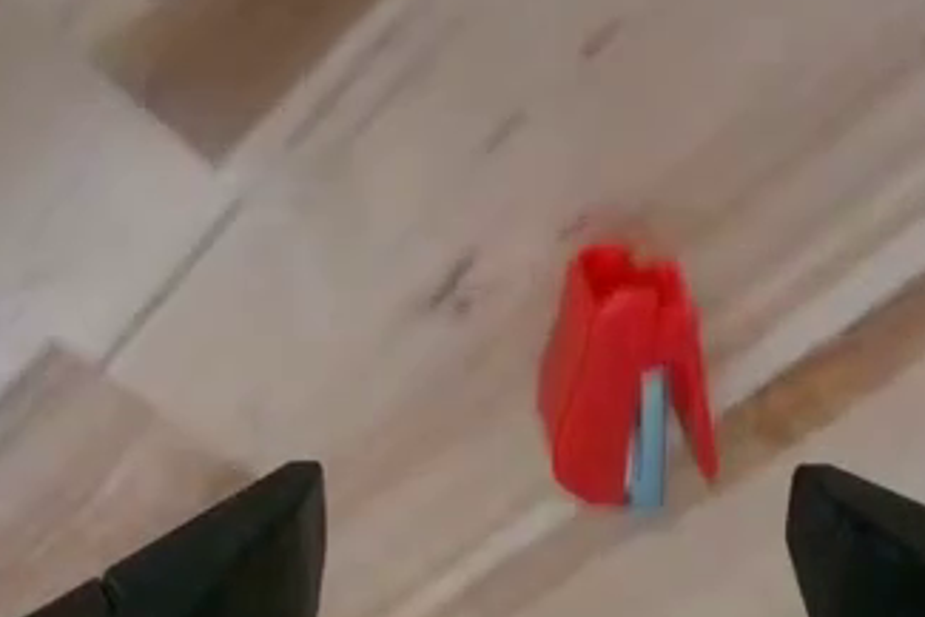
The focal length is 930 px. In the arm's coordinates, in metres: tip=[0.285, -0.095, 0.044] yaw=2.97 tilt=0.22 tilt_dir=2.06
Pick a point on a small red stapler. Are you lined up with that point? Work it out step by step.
Small red stapler: pixel (627, 371)
Going straight down, the gripper lands at: (497, 340)
Error right in the picture ≈ 0.016 m
Error up in the picture ≈ 0.003 m
Picture right, in the arm's axes = (cos(yaw), sin(yaw)) = (cos(2.97), sin(2.97)) = (-0.985, 0.171)
Picture up, in the arm's axes = (-sin(yaw), cos(yaw)) = (-0.171, -0.985)
Move = error right · picture right + error up · picture up = 0.016 · (-0.985, 0.171) + 0.003 · (-0.171, -0.985) = (-0.016, 0.000) m
New position = tip + move = (0.285, -0.095) + (-0.016, 0.000) = (0.269, -0.095) m
Distance to move = √((-0.016)² + 0.000²) = 0.016 m
Lined up (within 0.02 m)? 0.016 < 0.02, so yes
